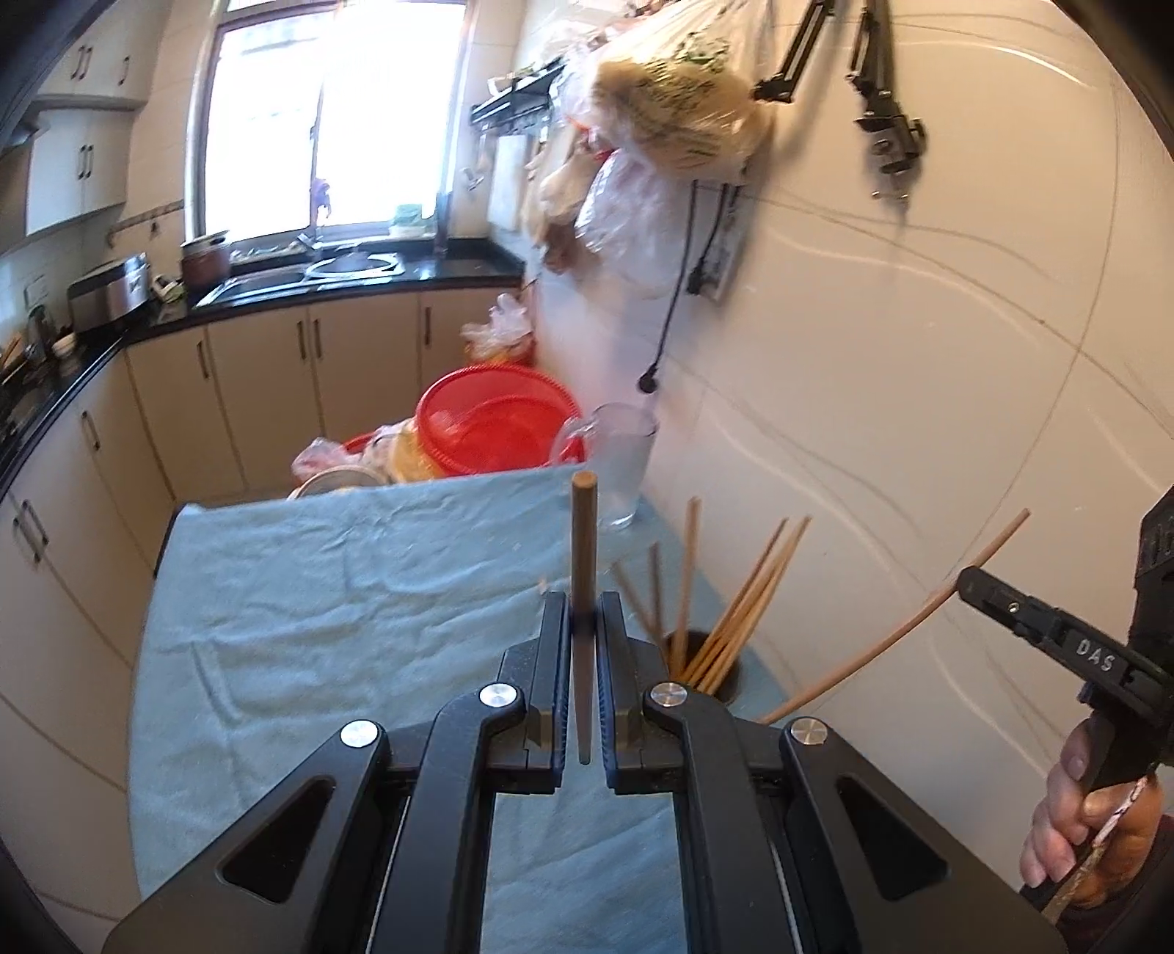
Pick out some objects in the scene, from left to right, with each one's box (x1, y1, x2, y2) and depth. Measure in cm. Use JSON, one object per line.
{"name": "stainless steel sink", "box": [200, 266, 305, 305], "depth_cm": 119.7}
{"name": "white plastic bag", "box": [291, 437, 360, 484], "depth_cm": 86.4}
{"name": "stainless steel sink", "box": [306, 252, 404, 280], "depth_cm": 128.8}
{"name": "white plastic bag", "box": [462, 294, 533, 363], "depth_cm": 122.8}
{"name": "white cutting board", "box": [487, 134, 529, 231], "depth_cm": 133.5}
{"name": "clear glass pitcher", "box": [551, 403, 659, 528], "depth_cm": 52.8}
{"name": "white plastic bag", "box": [575, 150, 690, 298], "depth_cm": 62.3}

